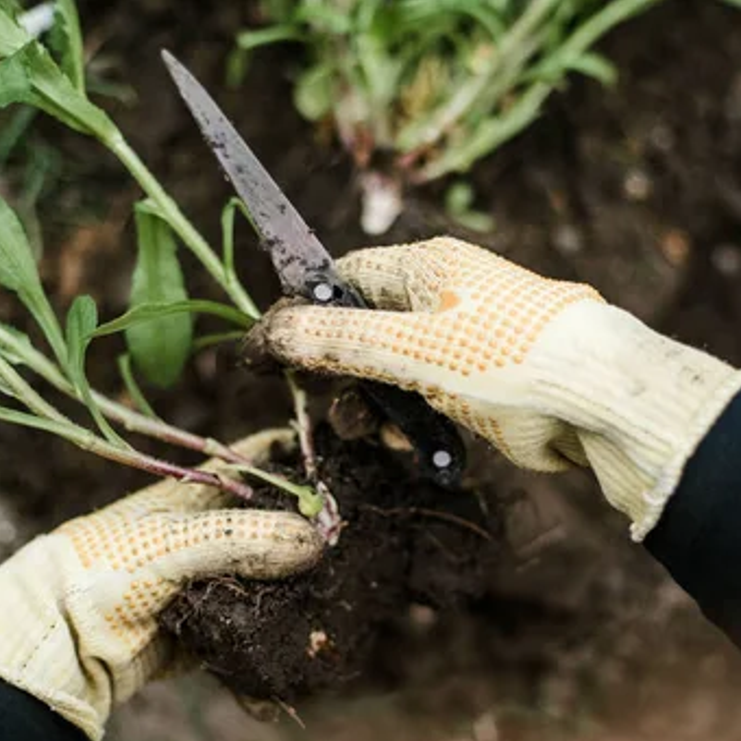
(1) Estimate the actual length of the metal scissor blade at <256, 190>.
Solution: 11.7 centimetres
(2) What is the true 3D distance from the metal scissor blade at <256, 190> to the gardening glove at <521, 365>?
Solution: 14.1 centimetres
